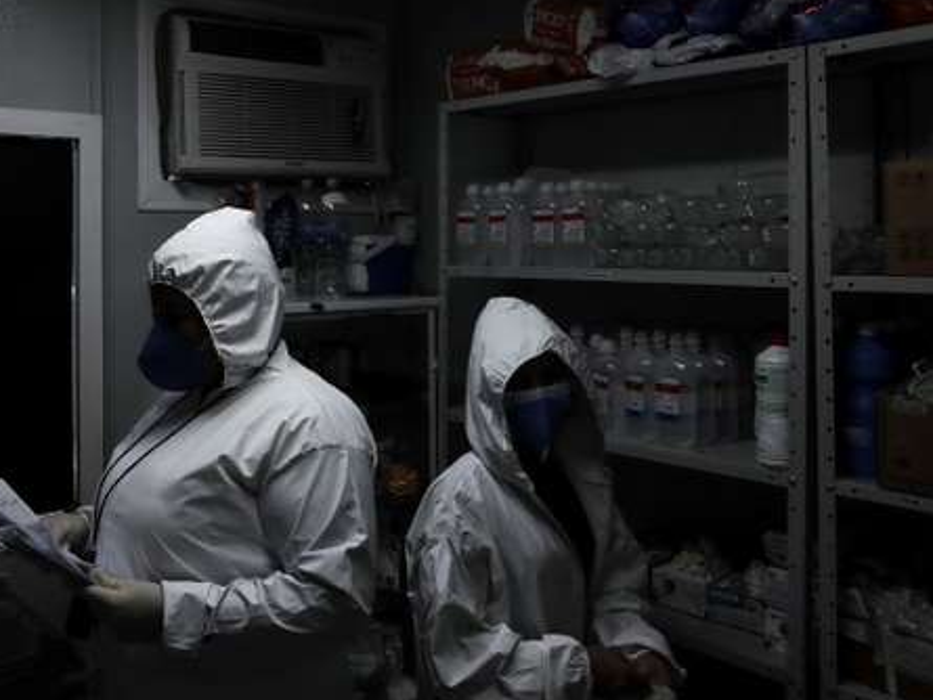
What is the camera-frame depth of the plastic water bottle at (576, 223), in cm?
233.4
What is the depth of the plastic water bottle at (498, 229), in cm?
251.6
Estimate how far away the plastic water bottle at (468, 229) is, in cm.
258.2
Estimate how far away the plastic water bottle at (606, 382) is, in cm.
228.1
